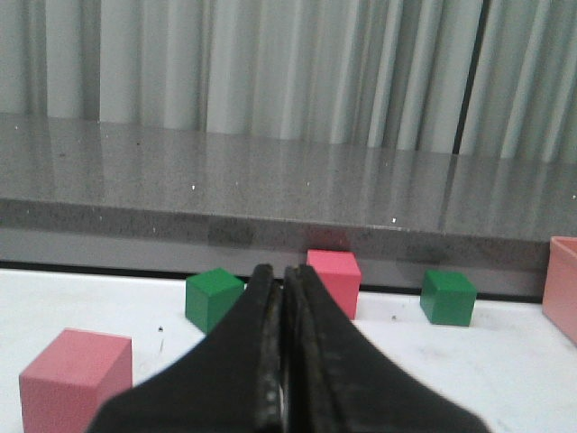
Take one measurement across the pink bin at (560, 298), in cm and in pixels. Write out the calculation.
Physical size ≈ 11.5 cm
Edges: (559, 236), (559, 328)
Apparent size = 328 − 236 = 92 px
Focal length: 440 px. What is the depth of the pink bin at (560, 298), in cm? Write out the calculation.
Distance = focal length × physical size / apparent size = 440 × 11.5 / 92 = 55.0 cm
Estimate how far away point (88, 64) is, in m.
1.16
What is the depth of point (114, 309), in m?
0.52
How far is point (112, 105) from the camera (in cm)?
115.5
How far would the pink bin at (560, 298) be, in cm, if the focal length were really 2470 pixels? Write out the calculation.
Distance = focal length × physical size / apparent size = 2470 × 11.5 / 92 = 308.8 cm
